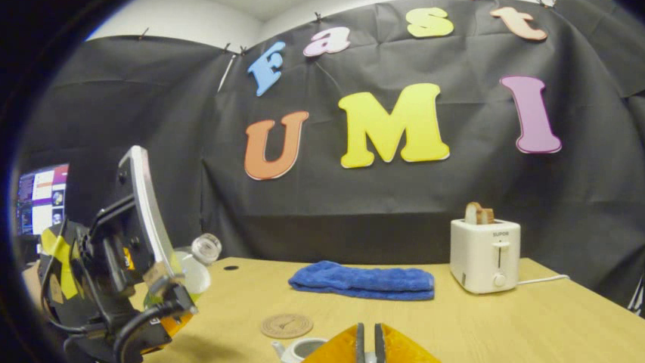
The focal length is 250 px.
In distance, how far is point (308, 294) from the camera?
49.5cm

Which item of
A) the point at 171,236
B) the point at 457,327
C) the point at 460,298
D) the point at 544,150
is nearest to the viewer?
the point at 457,327

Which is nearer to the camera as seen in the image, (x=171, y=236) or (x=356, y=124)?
(x=356, y=124)

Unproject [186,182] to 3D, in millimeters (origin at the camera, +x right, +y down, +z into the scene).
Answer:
(-680, -23, 1064)

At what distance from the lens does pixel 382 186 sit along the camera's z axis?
0.71 metres

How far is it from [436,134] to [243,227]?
0.83 m

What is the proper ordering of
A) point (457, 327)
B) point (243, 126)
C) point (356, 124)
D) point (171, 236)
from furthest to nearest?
point (243, 126) > point (171, 236) > point (356, 124) > point (457, 327)

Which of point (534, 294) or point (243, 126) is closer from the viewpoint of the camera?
point (534, 294)

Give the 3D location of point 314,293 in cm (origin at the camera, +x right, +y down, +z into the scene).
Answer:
(-2.9, 28.6, 50.1)

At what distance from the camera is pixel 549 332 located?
0.16 meters

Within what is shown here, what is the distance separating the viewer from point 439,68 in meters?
0.69

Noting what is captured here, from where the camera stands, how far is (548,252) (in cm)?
43.3

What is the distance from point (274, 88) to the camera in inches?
42.08

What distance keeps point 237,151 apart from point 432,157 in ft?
2.75

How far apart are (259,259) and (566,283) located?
102.2 centimetres

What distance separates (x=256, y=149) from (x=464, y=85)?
84.0 cm

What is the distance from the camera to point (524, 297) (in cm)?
29.1

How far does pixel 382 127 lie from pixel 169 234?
1.03 metres

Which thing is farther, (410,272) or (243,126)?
(243,126)

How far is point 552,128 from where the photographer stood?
443 millimetres

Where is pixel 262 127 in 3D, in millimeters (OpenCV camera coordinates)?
(-268, -273, 1024)

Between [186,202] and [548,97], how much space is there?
4.949 ft

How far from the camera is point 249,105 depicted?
112.7cm
